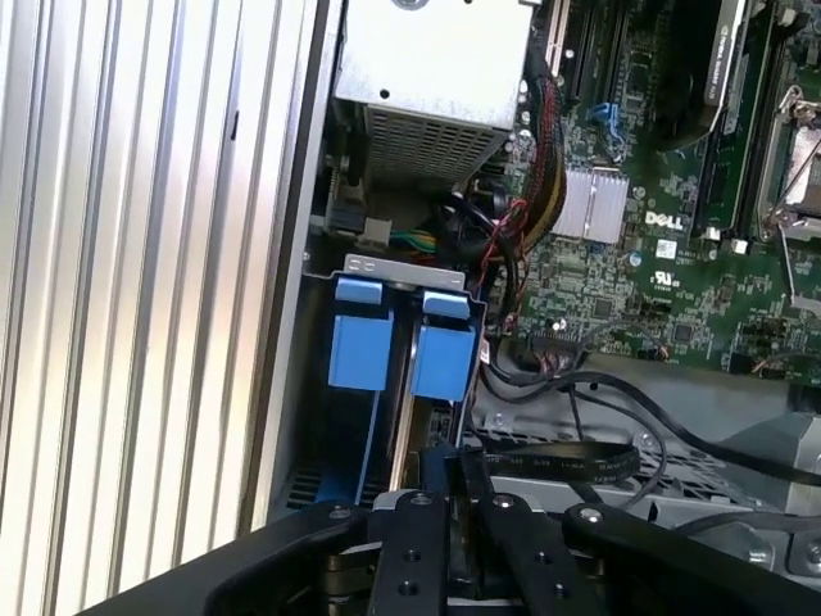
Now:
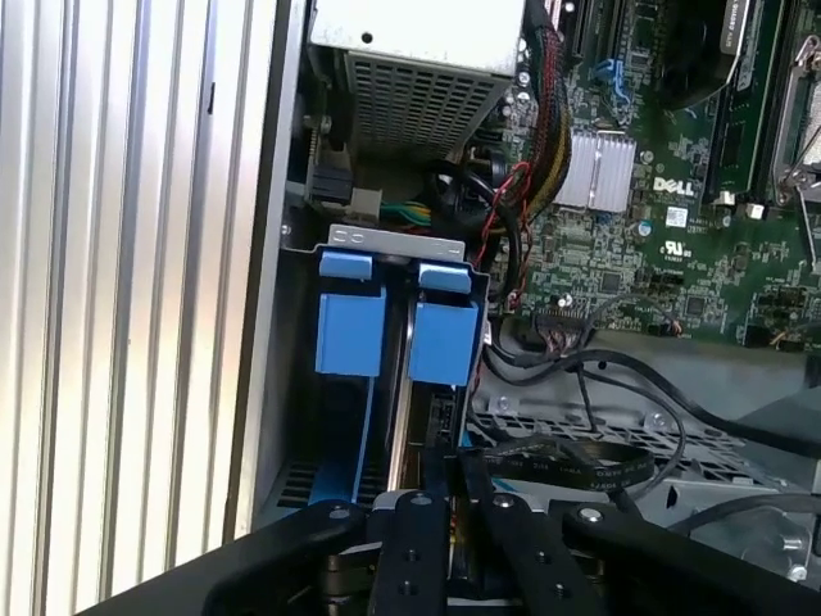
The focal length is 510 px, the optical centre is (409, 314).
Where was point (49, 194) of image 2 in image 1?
[81, 210]
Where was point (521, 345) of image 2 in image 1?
[517, 365]
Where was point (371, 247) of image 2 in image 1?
[381, 275]
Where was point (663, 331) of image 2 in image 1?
[651, 356]
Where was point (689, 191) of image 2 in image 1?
[678, 225]
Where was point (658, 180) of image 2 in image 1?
[650, 214]
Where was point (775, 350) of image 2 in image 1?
[758, 378]
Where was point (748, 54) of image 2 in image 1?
[732, 103]
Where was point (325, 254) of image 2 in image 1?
[340, 281]
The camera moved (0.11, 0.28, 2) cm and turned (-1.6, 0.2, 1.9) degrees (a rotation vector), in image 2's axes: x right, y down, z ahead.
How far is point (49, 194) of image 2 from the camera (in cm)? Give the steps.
Match in image 1: (81, 210)
Lens distortion: small
With the camera's turn undone = (81, 210) rotated by (1.6, -0.2, -1.9) degrees = (73, 206)
Parallax in x = 73 - 49 = 24 px
Pixels from centre = 73 - 409 = -336 px
Depth = (focal length * move right - pixels from centre * move ahead) / parallax = (510 * 0.11 - (-336) * 2) / 24 = (56.1 - (-672)) / 24 = 728.1 / 24 = 30.3 cm
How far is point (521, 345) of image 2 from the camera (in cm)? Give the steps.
Match in image 1: (517, 365)
Lens distortion: small
With the camera's turn undone = (517, 365) rotated by (1.6, -0.2, -1.9) degrees = (516, 347)
Parallax in x = 516 - 521 = -5 px, too small to triangulate
Depth ≈ 31.7 cm
